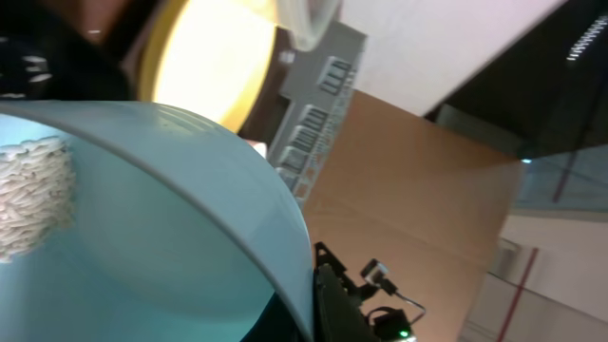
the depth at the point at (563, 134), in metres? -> 0.950 m
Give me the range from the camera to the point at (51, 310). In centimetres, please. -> 11.7 cm
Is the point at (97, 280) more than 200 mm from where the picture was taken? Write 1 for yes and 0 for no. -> 0
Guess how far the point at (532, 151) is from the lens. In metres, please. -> 1.079 m
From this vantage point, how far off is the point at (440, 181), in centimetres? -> 108.8 cm
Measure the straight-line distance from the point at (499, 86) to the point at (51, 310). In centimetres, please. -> 95.7 cm
